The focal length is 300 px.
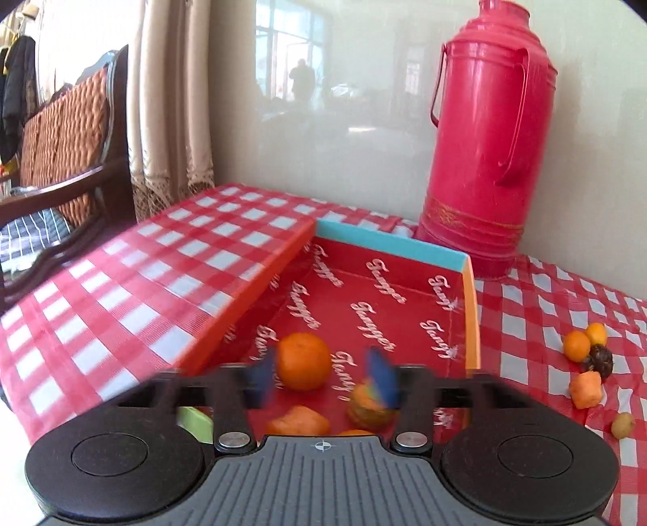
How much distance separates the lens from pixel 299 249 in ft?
0.95

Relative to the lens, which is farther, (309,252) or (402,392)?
(309,252)

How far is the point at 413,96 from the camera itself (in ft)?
1.31

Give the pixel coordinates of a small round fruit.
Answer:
[370, 409]

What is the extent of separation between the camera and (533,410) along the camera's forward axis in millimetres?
63

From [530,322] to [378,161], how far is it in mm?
348

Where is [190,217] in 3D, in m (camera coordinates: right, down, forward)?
(-0.209, -0.100, 0.441)

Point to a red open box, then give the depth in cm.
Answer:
(364, 291), 30.8 cm

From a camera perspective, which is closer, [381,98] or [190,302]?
[190,302]

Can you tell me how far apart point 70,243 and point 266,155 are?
532 millimetres

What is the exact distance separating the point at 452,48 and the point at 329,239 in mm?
271

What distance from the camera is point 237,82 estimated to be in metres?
0.51

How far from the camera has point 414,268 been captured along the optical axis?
0.989 ft

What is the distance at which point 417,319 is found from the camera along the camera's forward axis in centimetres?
27.6

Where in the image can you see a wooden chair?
(69,162)

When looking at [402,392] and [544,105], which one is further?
[544,105]

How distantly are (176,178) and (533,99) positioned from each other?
0.64 meters

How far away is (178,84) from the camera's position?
472 mm

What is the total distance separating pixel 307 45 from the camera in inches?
16.53

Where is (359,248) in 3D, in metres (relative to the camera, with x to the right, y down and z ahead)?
(0.038, -0.034, 0.314)
